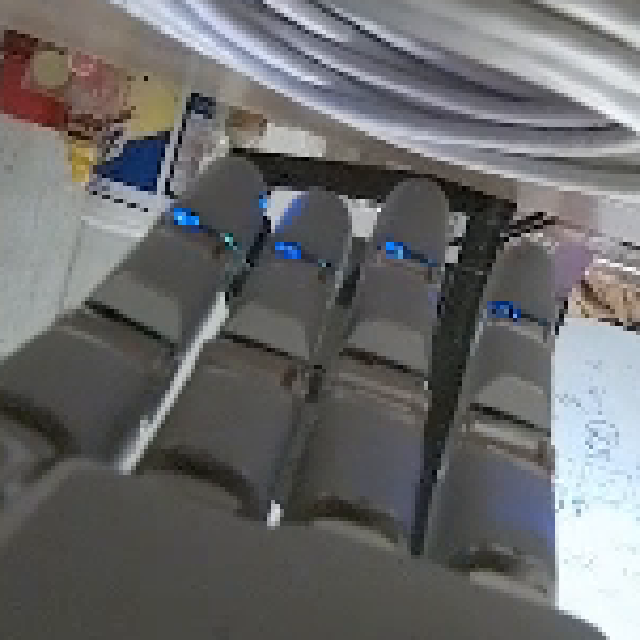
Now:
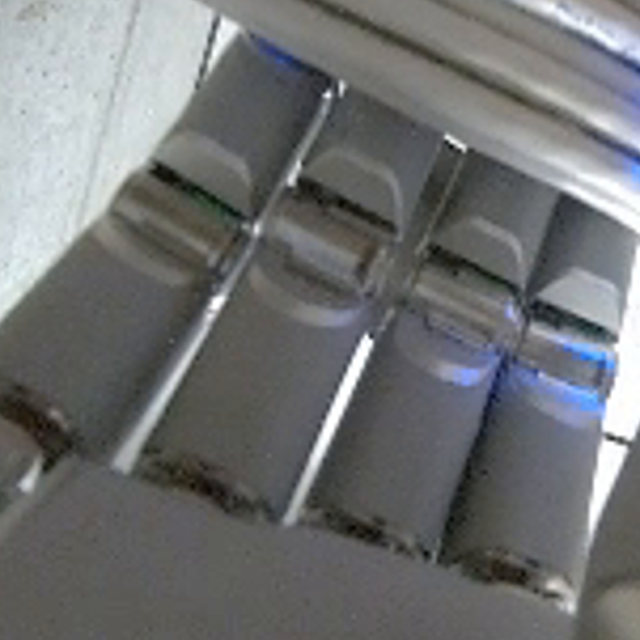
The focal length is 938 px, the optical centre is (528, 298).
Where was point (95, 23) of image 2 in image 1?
[34, 274]
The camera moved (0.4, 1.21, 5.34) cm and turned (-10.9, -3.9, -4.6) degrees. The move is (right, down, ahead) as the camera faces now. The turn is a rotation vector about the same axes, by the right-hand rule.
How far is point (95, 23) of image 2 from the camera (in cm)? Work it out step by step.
In image 1: (34, 274)
Lens distortion: small, but non-square pixels can throw off triangulation
Depth ≈ 143.6 cm
